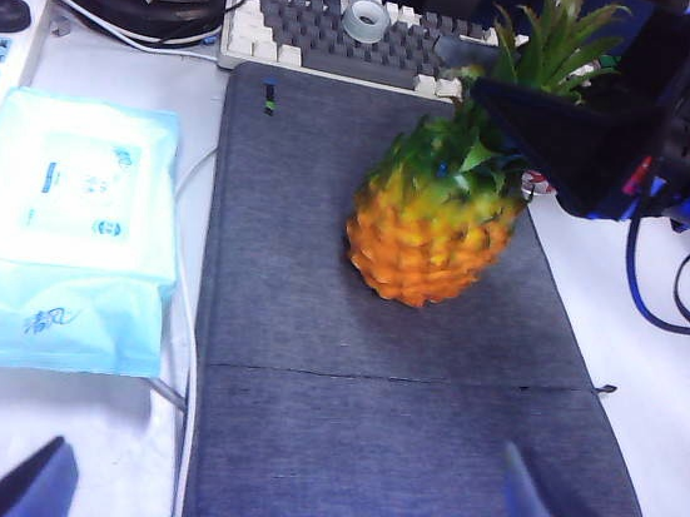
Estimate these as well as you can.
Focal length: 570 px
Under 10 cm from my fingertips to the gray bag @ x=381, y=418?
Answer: no
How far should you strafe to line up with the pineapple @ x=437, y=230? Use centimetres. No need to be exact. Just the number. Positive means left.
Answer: -7
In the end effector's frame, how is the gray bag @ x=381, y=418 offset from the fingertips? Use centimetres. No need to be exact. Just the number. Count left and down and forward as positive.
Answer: (-3, 19, 17)
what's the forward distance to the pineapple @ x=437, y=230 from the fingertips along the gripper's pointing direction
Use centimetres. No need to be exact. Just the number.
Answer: 23
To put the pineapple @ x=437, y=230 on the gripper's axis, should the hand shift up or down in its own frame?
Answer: down
